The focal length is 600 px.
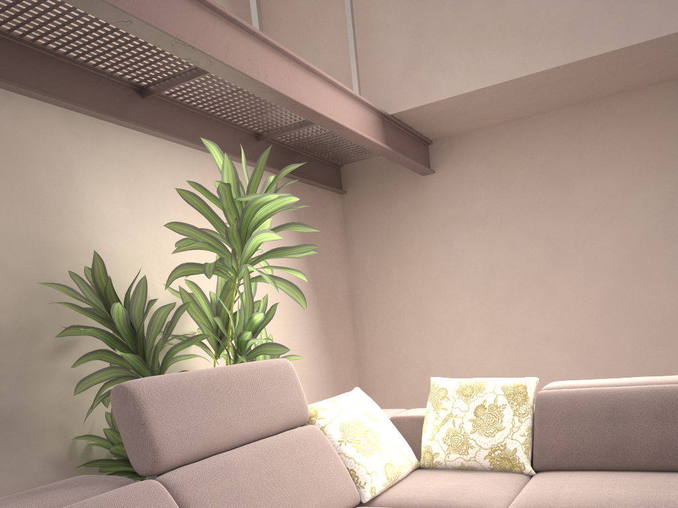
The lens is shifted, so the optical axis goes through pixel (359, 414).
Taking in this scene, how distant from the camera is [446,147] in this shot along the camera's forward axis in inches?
158

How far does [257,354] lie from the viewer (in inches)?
94.1

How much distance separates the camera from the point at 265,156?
7.83ft

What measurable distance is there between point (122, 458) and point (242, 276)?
89 centimetres

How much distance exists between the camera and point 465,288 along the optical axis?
4124 millimetres

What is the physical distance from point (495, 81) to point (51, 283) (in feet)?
8.04

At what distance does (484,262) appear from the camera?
4.04 m

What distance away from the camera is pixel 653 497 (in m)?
1.93

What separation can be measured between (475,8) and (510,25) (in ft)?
0.72

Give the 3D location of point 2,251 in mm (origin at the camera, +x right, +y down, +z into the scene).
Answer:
(-1305, -595, 2194)

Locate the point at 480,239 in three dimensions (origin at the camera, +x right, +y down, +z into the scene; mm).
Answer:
(811, -1170, 4021)

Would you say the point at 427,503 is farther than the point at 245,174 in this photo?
No

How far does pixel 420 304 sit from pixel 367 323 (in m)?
0.45

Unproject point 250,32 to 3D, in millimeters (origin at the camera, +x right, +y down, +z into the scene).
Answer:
(-426, -1499, 2352)

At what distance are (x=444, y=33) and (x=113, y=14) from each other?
207 cm

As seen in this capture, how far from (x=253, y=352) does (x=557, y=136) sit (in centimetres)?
256

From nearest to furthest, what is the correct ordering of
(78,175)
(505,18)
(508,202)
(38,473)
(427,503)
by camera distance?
1. (427,503)
2. (38,473)
3. (78,175)
4. (505,18)
5. (508,202)

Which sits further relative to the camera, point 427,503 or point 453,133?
point 453,133

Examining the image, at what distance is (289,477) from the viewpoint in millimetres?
1918

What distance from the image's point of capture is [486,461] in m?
2.47

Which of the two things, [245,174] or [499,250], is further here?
[499,250]

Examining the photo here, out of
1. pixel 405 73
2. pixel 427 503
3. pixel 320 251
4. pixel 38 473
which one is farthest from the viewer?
pixel 320 251

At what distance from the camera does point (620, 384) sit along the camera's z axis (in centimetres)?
246
